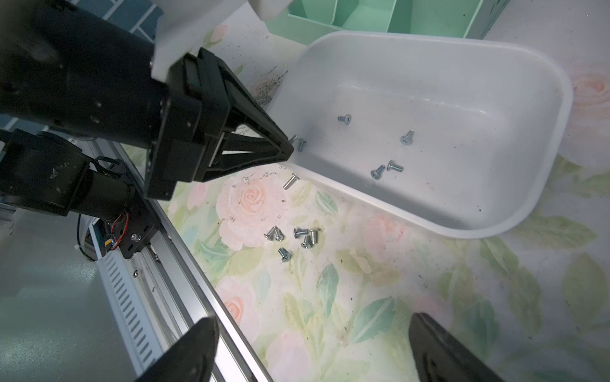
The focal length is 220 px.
Which is at a greater distance from the camera, the point at (308, 136) or the point at (403, 272)?
The point at (308, 136)
Estimate the camera's range to the point at (359, 130).
About 11.0 inches
Where along the depth axis is the point at (101, 131), counting from the camera?
About 4.9 inches
